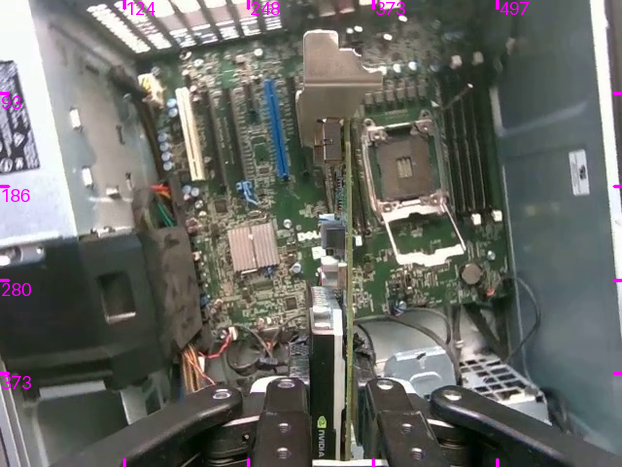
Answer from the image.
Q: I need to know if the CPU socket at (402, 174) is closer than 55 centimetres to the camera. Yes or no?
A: Yes
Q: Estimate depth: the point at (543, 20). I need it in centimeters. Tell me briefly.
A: About 27.6 centimetres from the camera.
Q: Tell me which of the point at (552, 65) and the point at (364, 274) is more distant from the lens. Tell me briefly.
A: The point at (364, 274) is more distant.
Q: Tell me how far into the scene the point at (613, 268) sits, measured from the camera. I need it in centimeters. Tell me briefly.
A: 24.0 centimetres from the camera.
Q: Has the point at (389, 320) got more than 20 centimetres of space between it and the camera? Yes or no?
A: Yes
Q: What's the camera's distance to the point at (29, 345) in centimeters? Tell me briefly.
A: Its depth is about 23.6 centimetres.
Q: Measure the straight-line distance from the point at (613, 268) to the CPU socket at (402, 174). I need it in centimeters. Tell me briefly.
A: Around 18.4 centimetres.
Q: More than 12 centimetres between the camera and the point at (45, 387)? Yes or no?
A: Yes
